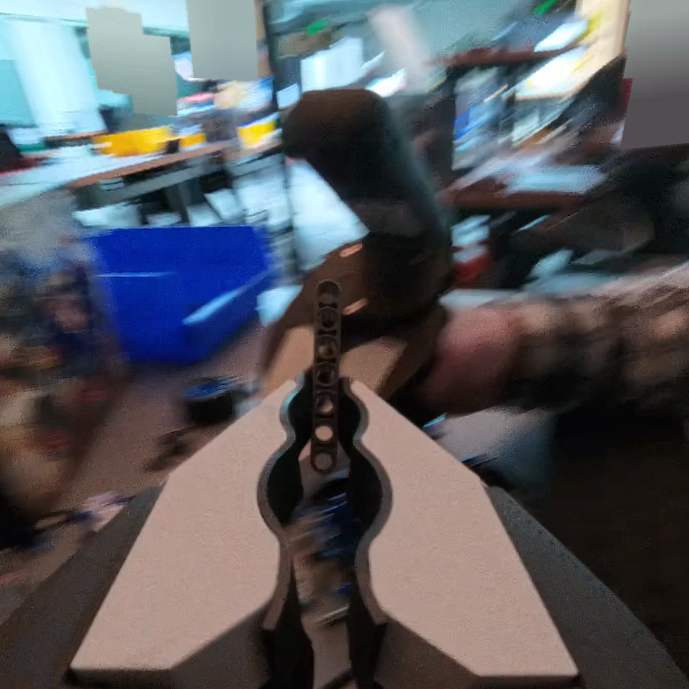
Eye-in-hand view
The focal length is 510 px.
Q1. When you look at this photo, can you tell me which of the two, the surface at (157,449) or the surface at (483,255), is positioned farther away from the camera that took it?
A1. the surface at (483,255)

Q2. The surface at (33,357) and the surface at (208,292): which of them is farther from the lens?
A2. the surface at (208,292)

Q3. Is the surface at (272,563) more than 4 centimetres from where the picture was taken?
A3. yes

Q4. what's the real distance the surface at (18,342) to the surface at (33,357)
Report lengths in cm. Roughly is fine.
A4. around 2 centimetres

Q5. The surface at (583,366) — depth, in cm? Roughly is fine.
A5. around 31 centimetres

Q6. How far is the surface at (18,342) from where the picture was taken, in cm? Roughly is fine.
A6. around 34 centimetres

